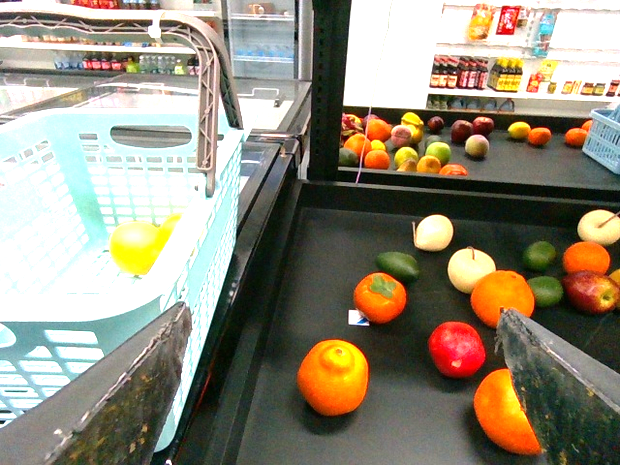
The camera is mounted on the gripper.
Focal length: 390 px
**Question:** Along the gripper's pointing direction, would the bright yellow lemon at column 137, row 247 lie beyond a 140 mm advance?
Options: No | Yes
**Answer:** Yes

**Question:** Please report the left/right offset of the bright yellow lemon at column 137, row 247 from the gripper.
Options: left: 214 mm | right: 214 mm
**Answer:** left: 214 mm

